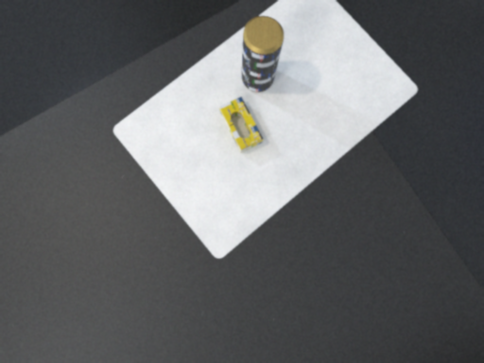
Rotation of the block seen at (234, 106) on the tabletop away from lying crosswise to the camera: 64 degrees
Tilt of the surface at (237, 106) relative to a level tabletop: 1 degree
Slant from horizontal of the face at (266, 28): 0 degrees
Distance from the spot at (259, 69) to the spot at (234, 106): 3.1 inches
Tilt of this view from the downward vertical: 9 degrees
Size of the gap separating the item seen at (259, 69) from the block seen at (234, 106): 0.9 inches
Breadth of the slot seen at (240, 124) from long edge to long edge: 0.8 inches
